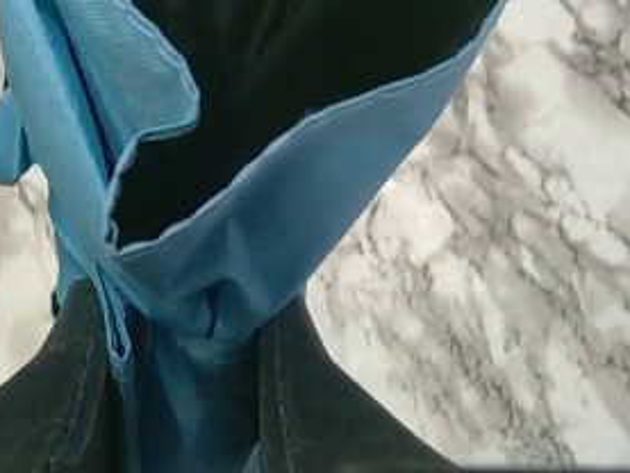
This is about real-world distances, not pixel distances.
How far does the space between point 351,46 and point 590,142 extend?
381mm

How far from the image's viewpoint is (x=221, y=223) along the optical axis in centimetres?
9.4

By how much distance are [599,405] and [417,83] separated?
0.35 meters

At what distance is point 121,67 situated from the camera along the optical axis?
9.3 centimetres

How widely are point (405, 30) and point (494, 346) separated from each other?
353mm

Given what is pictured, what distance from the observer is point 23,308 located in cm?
47.0

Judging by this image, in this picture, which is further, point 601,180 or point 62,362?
point 601,180

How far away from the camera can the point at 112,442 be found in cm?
8.3

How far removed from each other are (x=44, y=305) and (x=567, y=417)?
265 millimetres

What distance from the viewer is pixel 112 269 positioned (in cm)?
10.0

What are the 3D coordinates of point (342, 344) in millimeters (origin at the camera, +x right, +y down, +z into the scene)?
(12, 51, 436)

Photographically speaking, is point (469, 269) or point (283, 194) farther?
point (469, 269)

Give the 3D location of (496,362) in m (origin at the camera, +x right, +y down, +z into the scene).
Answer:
(0.083, 0.057, 0.423)

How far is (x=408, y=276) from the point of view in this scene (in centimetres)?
44.1

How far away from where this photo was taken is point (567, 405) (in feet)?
1.35

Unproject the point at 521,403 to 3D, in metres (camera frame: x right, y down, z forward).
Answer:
(0.092, 0.075, 0.416)

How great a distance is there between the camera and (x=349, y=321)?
439mm

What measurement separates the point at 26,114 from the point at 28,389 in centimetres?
3.4

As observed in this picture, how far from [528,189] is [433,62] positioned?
36.6cm

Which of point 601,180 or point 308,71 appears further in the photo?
point 601,180

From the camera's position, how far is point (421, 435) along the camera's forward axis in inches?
16.50
